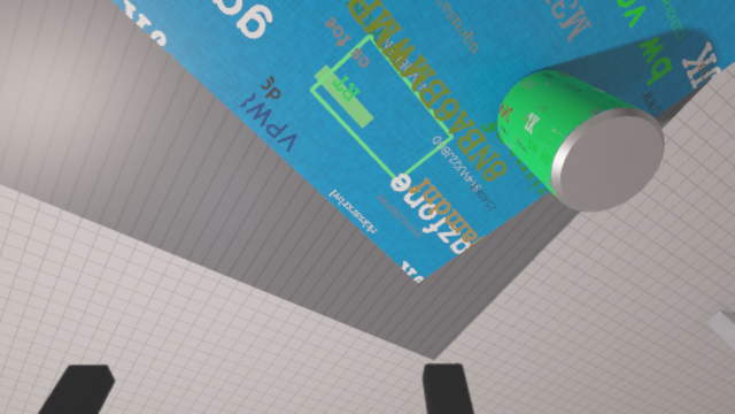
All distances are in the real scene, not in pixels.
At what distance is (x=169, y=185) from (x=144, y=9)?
14.2 centimetres

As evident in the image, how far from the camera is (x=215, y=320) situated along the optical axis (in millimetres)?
1288

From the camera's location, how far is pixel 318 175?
0.38m

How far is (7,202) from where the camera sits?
1045 millimetres

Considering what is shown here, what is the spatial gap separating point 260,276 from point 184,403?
4.235 feet

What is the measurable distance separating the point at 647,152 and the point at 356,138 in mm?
211

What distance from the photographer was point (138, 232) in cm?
39.9

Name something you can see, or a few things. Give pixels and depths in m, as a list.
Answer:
- can (580, 139): 0.265 m

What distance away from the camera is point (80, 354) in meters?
1.31

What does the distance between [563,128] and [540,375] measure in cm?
151.6

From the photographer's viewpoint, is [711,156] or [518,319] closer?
[711,156]

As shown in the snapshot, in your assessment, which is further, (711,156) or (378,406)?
(378,406)

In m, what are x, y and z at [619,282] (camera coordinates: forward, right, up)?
(1.351, 0.792, -0.236)

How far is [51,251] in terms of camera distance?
3.681 ft

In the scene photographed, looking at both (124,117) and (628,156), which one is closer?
(628,156)

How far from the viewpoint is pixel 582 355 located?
1514 mm

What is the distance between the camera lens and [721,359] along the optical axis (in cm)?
159.1

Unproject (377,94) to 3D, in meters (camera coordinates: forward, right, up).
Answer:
(0.352, 0.008, 0.092)
